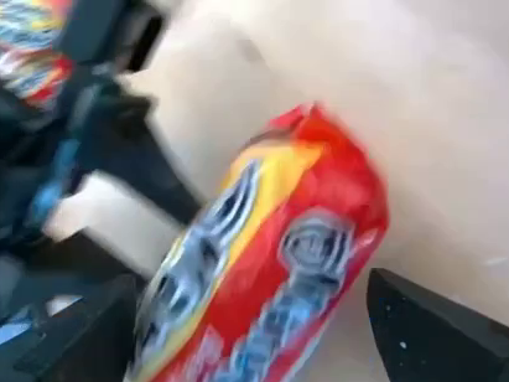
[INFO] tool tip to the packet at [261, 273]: 20 millimeters
